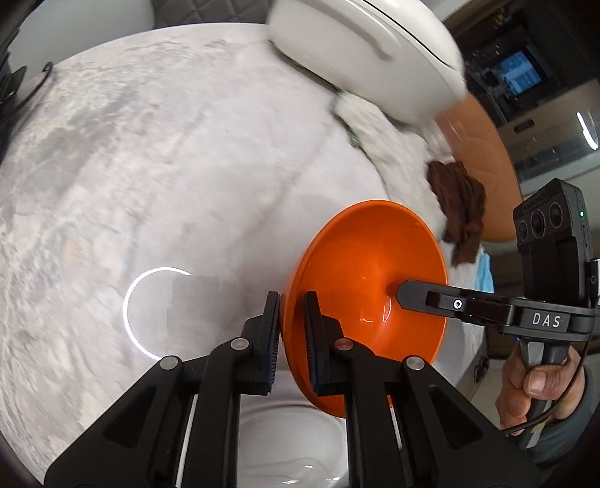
### Report the depth difference of pixel x=245, y=86 with respect to pixel x=362, y=274.
a. 105 millimetres
b. 60 millimetres
a. 105 millimetres

### What's the distance to the orange bowl at x=360, y=277 from the camera position?
a. 36 millimetres
b. 68 millimetres
c. 129 millimetres
d. 246 millimetres
c. 129 millimetres

### Pixel x=354, y=116 closer than 470 millimetres to the lens?
a. No
b. Yes
b. Yes

### Can you tell how far pixel x=257, y=154 is from the camera?
a. 221 millimetres
b. 148 millimetres
c. 98 millimetres
d. 66 millimetres
a. 221 millimetres

### Who's closer to the camera, pixel x=175, y=360 or pixel x=329, y=143?
a. pixel x=329, y=143
b. pixel x=175, y=360
b. pixel x=175, y=360

